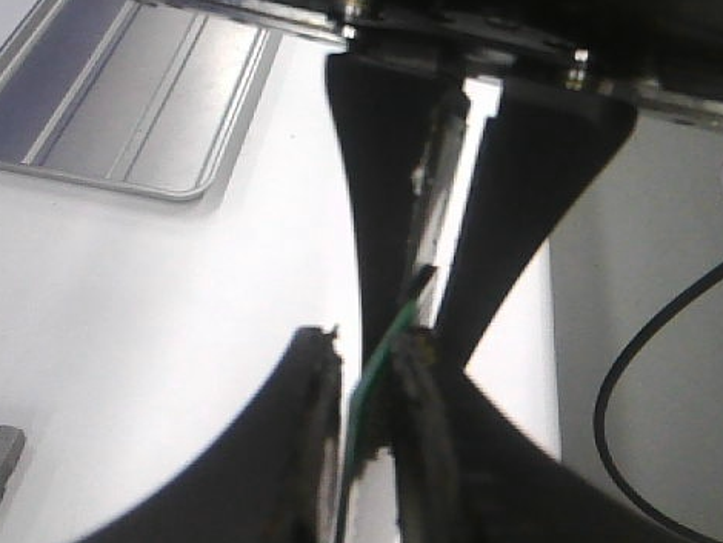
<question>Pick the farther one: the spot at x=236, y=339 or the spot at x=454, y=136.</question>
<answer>the spot at x=236, y=339</answer>
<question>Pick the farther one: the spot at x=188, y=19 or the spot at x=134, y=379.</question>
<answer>the spot at x=188, y=19</answer>
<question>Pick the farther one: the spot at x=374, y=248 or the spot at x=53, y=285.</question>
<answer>the spot at x=53, y=285</answer>
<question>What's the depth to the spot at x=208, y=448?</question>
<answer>8.7 centimeters</answer>
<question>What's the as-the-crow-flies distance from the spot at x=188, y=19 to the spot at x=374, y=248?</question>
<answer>40.4 centimeters</answer>
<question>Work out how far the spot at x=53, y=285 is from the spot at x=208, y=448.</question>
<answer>29.9 centimeters</answer>
